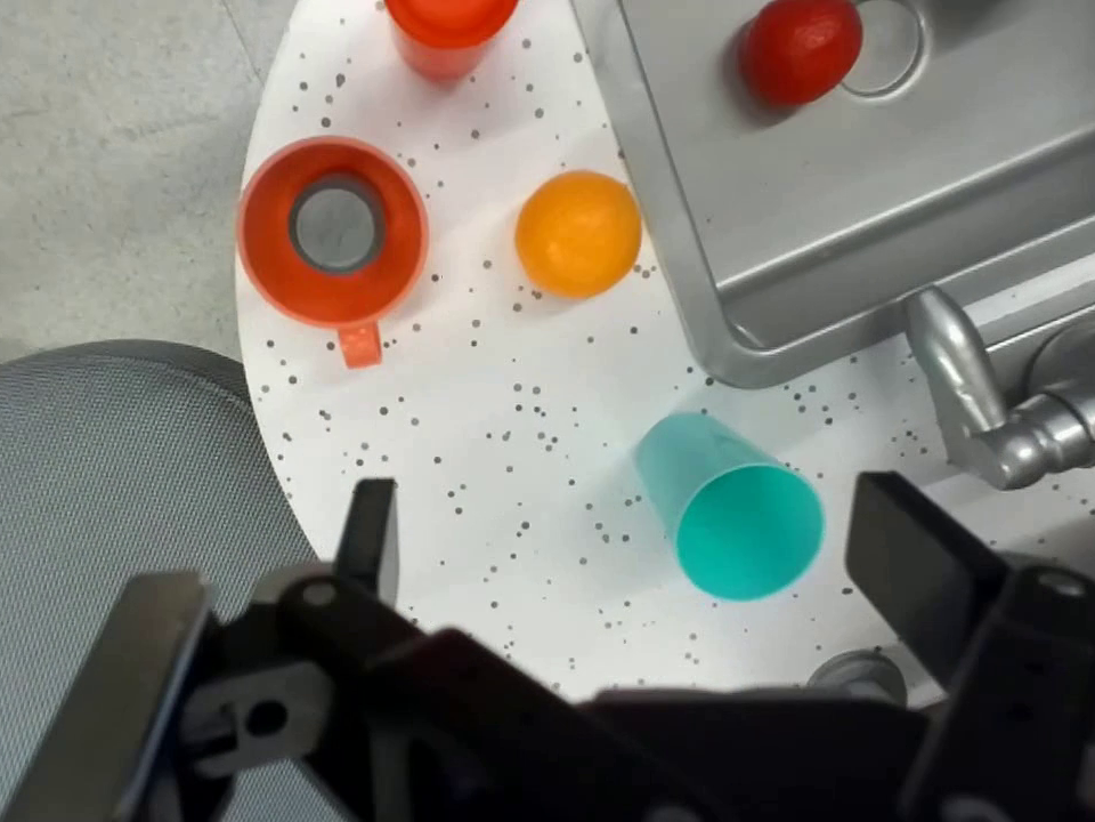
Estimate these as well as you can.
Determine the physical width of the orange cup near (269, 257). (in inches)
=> ~2.2 in
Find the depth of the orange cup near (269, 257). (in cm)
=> ~26.2 cm
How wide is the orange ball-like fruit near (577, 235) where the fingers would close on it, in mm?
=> ~41 mm
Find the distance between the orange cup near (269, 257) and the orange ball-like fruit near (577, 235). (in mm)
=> ~97 mm
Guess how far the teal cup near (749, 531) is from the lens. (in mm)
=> ~277 mm
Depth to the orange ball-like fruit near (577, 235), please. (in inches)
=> ~10.4 in
